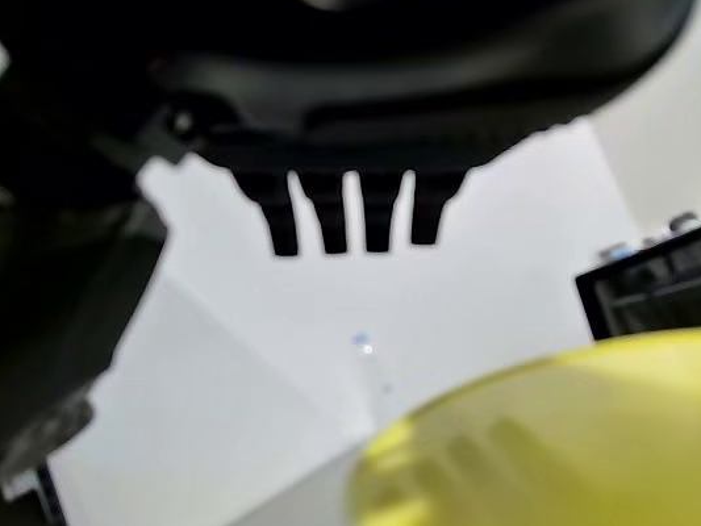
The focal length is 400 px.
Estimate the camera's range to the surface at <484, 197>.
1.236 m.
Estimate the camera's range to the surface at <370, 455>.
0.182 m.
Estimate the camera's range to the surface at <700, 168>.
1.429 m.
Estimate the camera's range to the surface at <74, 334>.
0.074 m.
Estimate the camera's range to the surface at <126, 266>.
0.073 m.
